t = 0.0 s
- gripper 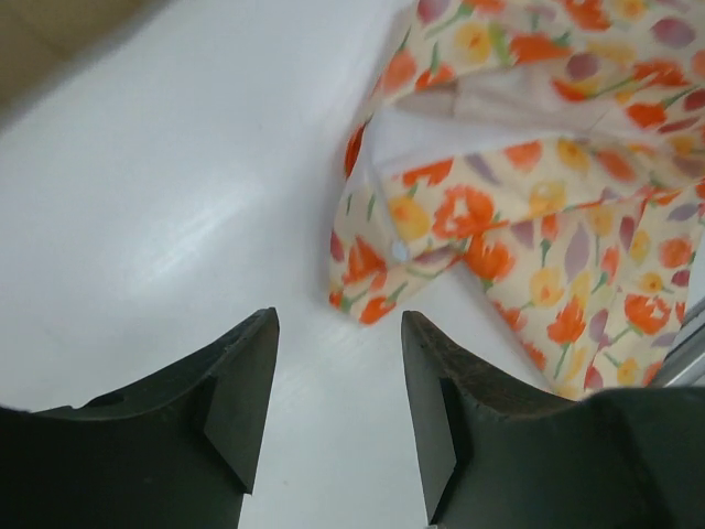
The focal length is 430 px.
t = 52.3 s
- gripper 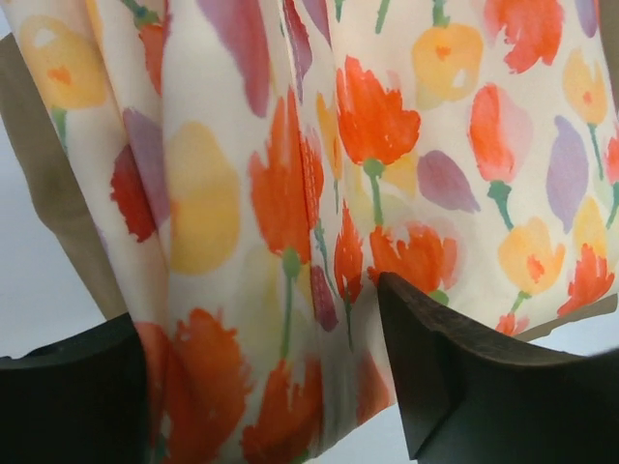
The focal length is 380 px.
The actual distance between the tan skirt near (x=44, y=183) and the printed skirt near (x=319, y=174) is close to 15 cm.
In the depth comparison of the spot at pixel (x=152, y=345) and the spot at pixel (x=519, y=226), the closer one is the spot at pixel (x=152, y=345).
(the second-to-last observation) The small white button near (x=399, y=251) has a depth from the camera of 24 cm.
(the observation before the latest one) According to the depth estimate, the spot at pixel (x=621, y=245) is 31 cm from the camera.
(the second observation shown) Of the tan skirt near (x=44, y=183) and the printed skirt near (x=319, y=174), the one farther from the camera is the tan skirt.
